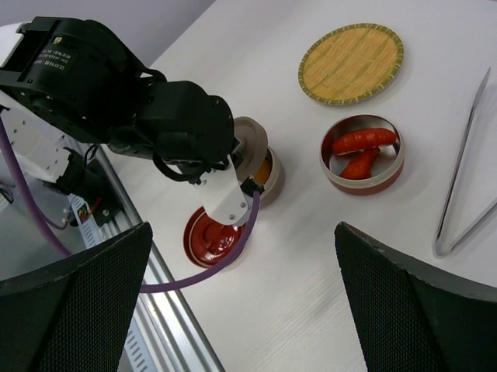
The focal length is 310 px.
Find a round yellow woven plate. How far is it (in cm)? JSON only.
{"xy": [354, 61], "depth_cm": 54.1}
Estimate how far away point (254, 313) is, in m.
0.45
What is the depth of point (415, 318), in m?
0.08
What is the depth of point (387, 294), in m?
0.10
